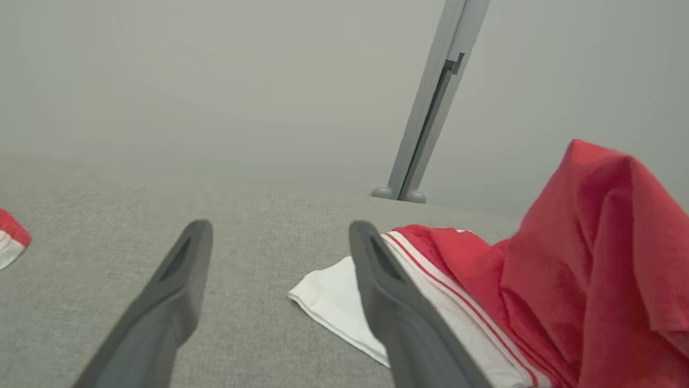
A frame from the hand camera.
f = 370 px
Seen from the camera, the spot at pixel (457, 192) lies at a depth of 79 cm.
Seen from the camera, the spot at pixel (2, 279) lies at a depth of 21 cm.
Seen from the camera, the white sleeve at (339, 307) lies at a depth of 25 cm.
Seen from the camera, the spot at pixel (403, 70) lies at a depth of 65 cm.
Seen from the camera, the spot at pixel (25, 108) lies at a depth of 62 cm.
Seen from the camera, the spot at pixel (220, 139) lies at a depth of 68 cm.
